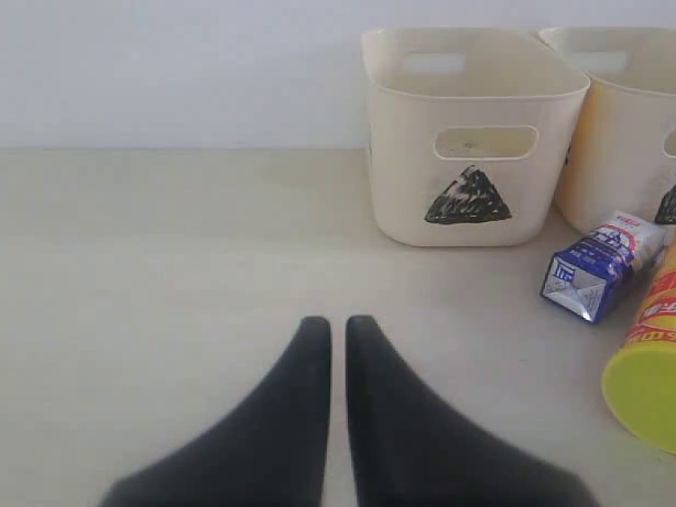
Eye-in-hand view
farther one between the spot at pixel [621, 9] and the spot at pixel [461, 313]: The spot at pixel [621, 9].
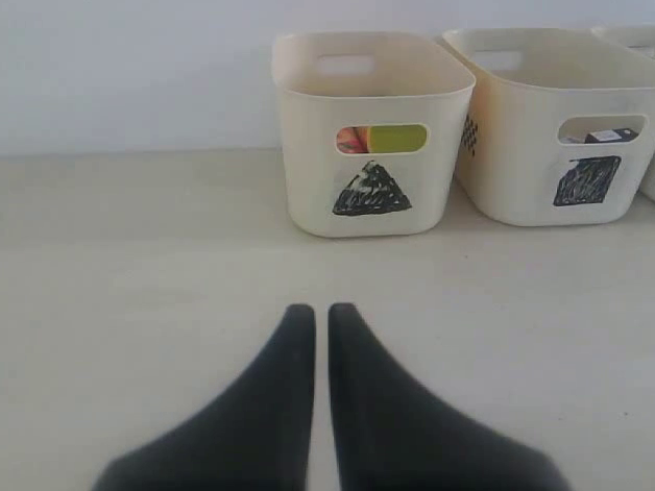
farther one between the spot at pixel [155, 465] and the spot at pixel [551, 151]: The spot at pixel [551, 151].
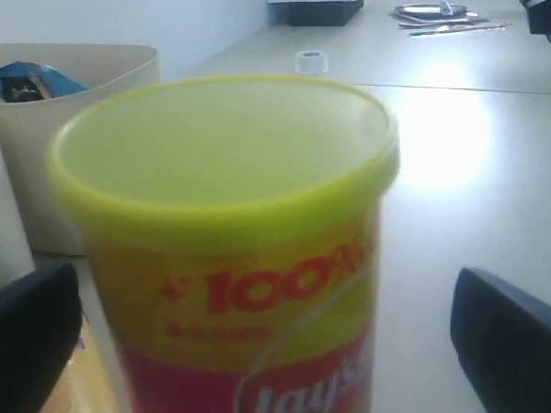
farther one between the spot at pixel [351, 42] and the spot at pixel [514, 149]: The spot at pixel [351, 42].
